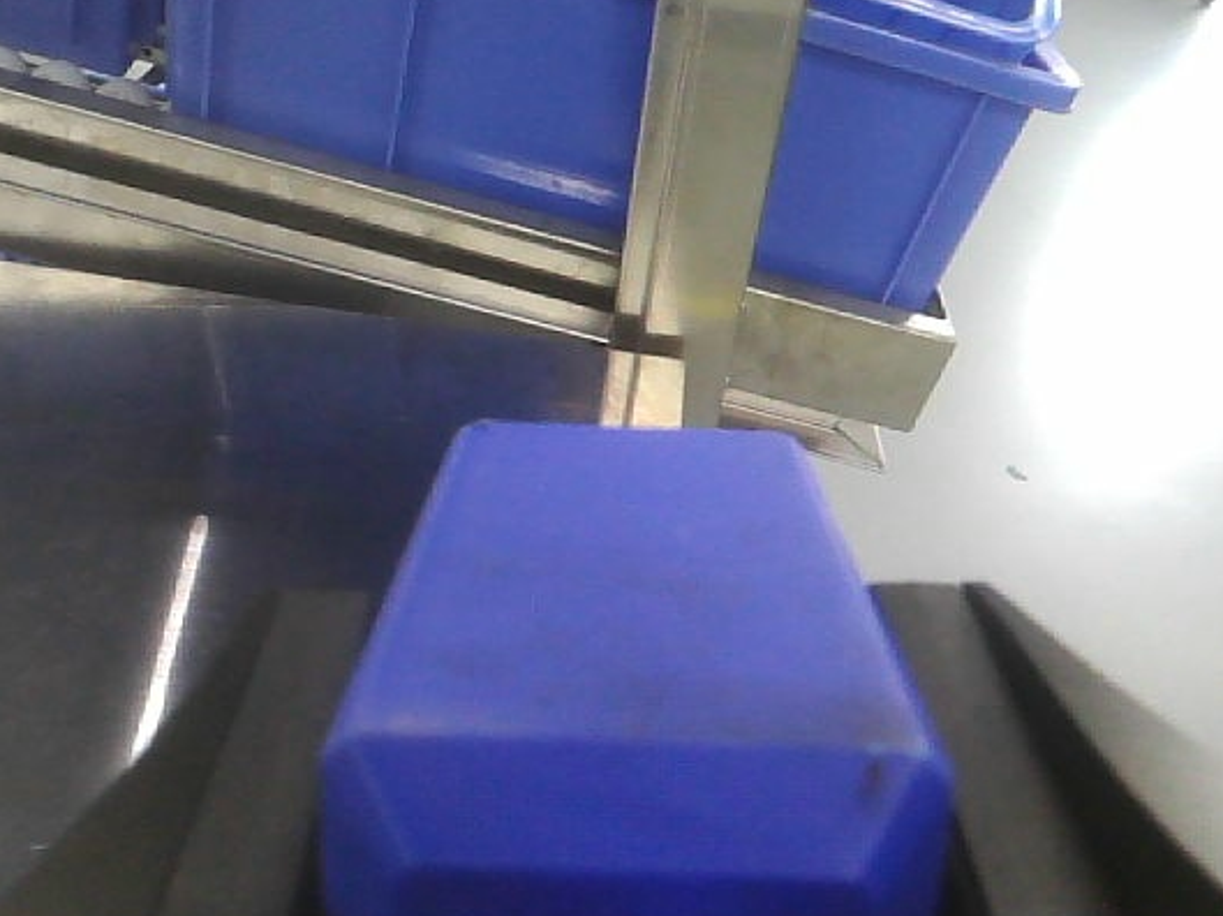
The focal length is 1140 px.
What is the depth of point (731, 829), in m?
0.077
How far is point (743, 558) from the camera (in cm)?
11.0
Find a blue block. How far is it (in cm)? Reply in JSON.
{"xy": [634, 725], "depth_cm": 8.3}
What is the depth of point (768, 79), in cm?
50.7
